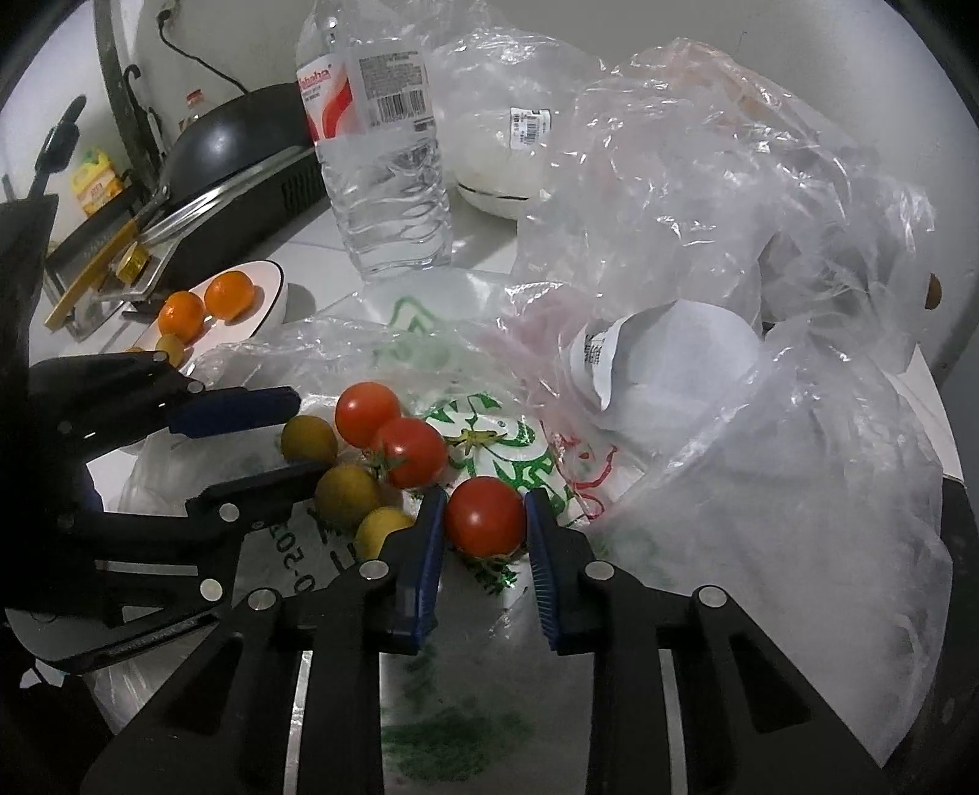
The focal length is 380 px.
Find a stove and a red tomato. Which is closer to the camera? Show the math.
Stove: pixel (241, 226), depth ~ 29.8 cm
Red tomato: pixel (485, 517), depth ~ 10.8 cm
Depths: 10.8 < 29.8
Answer: red tomato
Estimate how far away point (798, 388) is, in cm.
8.1
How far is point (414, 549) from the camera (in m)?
0.087
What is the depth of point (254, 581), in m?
0.121
